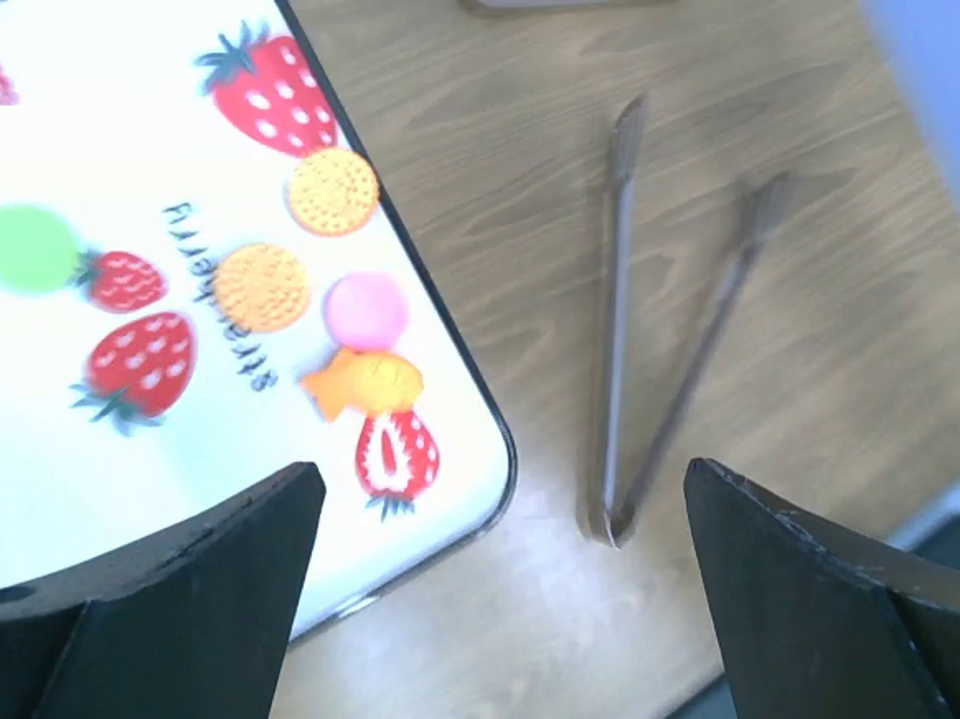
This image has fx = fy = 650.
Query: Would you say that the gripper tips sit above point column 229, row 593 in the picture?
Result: Yes.
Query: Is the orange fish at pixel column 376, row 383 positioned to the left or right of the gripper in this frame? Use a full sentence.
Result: Compared with the jaws, the orange fish at pixel column 376, row 383 is off to the left.
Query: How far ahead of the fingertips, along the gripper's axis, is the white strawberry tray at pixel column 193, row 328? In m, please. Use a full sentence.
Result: The forward offset of the white strawberry tray at pixel column 193, row 328 from the gripper's fingertips along the gripper's axis is 0.16 m.
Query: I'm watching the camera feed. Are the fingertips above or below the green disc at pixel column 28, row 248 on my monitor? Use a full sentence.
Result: The fingertips appear below the green disc at pixel column 28, row 248 in the picture.
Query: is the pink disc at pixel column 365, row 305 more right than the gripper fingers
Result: No.
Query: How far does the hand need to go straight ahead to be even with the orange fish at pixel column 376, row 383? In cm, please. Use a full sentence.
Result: The approach depth from the fingertips to the orange fish at pixel column 376, row 383 is about 14 cm.
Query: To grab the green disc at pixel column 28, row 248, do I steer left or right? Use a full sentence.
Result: To reach the green disc at pixel column 28, row 248, the hand has to go left.
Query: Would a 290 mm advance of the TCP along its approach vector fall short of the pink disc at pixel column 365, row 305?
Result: No.
